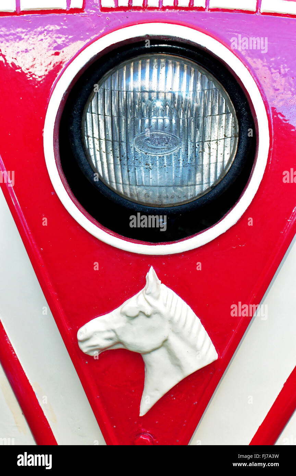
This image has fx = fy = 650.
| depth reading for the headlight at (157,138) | 69.3 centimetres |
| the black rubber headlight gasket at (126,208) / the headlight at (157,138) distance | 8.9 centimetres |
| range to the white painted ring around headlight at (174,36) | 68.1 centimetres |
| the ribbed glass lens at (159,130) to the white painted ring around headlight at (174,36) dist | 10.0 centimetres |
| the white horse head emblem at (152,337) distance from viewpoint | 71.3 centimetres |
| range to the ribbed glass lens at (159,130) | 69.1 centimetres |
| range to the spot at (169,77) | 68.3 centimetres |
